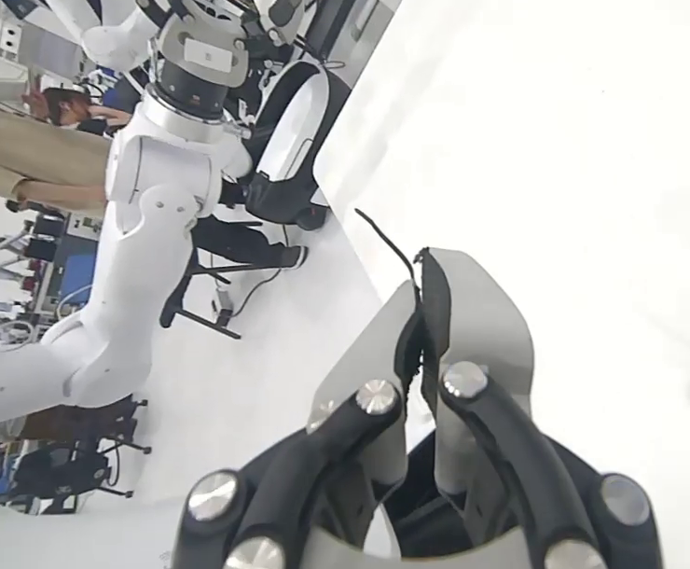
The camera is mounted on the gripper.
Q: So how far away from us is point (178, 441) in this picture (m)? Leave out the unit.
A: 3.44
Q: In this image, which is closer: point (141, 540) or point (107, 480)?
A: point (141, 540)
Q: Checking: how far is point (254, 443) from my camera right now (m)? Leave out the unit.
A: 2.41
Q: Point (517, 129) is how far from the camera (m)? Leave out the unit.
A: 0.34
Q: Which is nearer to the camera, would you say: point (306, 374) or point (240, 334)?
A: point (306, 374)
Q: If I drew a straight line from point (141, 540) to point (240, 334), how long would it be (m)? Leave out the unit.
A: 2.49
Q: Give an estimate of the distance between point (517, 129) and point (178, 441). Measure in m. Leave out the unit.
A: 3.61
